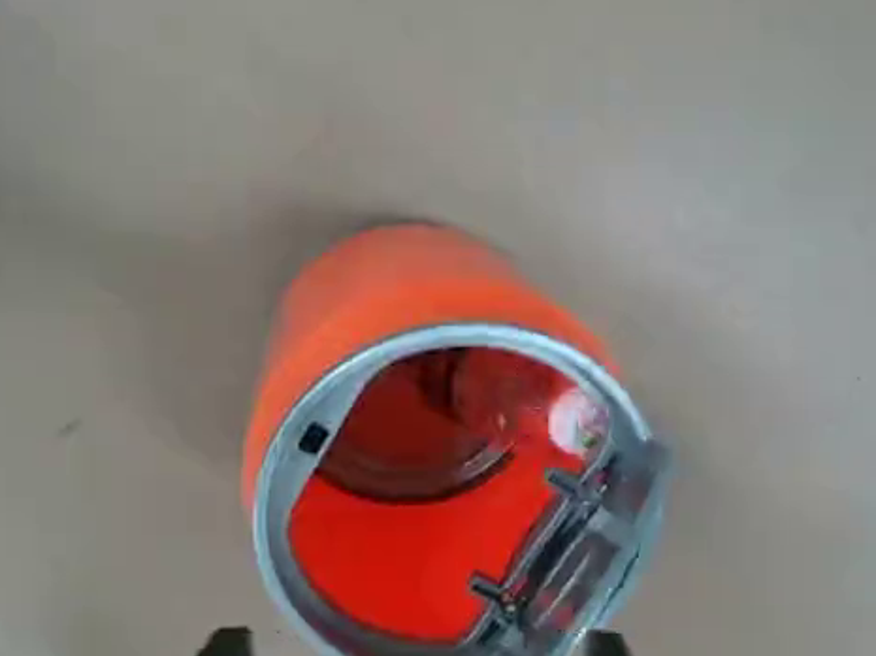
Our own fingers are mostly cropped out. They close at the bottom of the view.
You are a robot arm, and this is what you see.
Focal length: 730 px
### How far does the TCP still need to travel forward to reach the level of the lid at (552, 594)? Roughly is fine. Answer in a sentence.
Counting only the direction the gripper points, the lid at (552, 594) is ahead of the jaw tips by 13 centimeters.

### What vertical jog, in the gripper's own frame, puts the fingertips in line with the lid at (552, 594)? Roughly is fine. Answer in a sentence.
For the arm to point straight at the lid at (552, 594), its up/down shift in the gripper frame is 3 centimeters down.

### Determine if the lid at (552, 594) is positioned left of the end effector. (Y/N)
N

